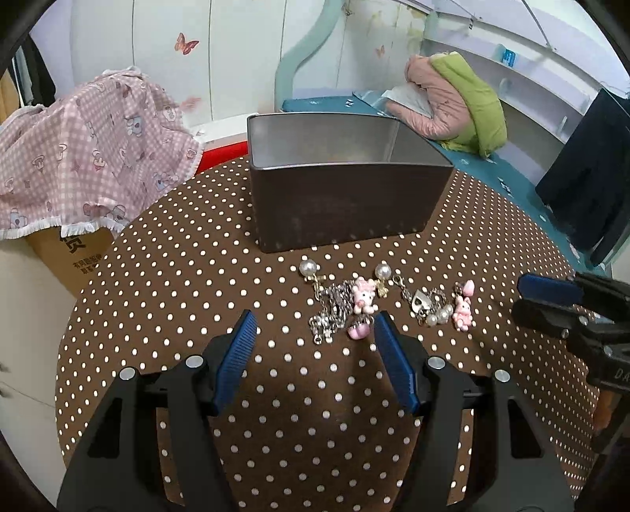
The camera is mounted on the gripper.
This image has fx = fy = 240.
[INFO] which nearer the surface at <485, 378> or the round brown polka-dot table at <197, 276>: The surface at <485, 378>
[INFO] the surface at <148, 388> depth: 0.057 m
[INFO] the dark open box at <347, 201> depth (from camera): 0.150 m
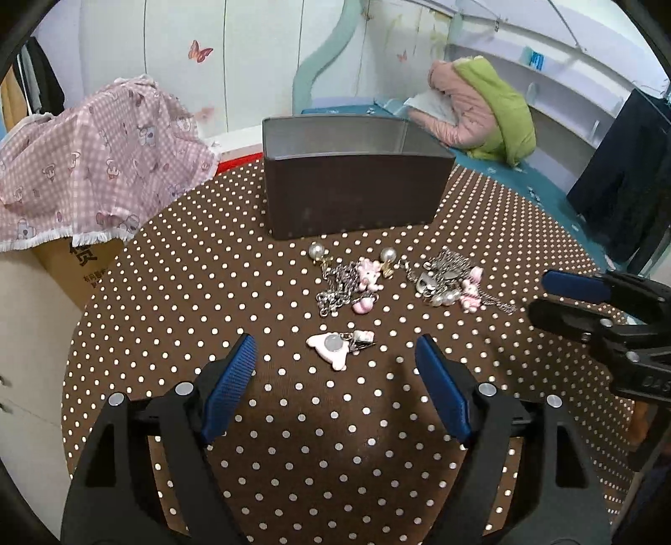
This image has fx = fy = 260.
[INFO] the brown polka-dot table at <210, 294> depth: 0.156 m
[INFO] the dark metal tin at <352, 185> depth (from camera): 0.170 m
